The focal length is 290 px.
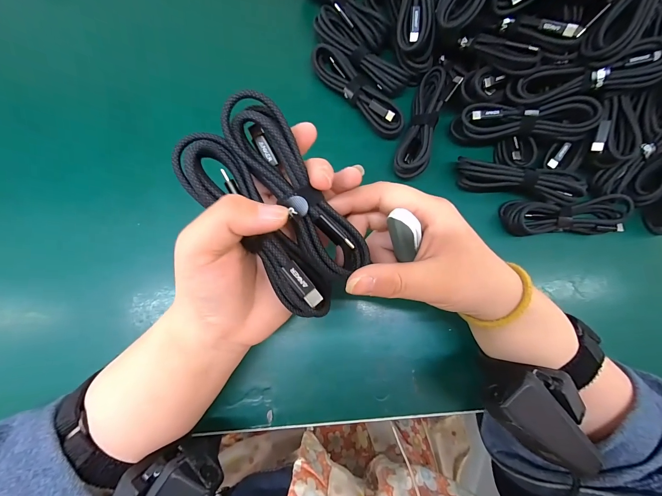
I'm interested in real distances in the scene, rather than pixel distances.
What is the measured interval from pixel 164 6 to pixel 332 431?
2.611 ft

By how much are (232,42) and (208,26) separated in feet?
0.192

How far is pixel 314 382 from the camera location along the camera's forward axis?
24.5cm

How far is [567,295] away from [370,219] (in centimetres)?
22.5

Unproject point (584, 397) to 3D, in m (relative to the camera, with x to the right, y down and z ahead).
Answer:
(0.159, 0.094, 0.180)

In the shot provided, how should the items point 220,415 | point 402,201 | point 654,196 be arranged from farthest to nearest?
point 654,196
point 220,415
point 402,201

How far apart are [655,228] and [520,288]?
253 mm

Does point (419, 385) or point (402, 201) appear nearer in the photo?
point (402, 201)

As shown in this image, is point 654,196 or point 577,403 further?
point 654,196

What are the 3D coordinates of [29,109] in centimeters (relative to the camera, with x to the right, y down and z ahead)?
(-45.2, -20.8, 42.9)

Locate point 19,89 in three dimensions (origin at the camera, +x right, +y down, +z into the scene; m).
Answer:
(-0.453, -0.231, 0.417)

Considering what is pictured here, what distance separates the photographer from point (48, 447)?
15.8cm

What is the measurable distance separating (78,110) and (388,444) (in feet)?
2.314

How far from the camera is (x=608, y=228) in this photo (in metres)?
0.269

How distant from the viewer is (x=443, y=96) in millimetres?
269

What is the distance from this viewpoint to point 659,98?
24.4cm

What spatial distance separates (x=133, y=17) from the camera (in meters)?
0.534

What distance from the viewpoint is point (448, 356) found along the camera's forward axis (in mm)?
253

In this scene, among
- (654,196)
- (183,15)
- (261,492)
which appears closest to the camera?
(261,492)

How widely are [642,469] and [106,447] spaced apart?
317 millimetres

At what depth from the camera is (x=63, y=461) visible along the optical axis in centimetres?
15.7

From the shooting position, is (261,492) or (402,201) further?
(261,492)

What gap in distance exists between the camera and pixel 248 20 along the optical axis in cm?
67.3
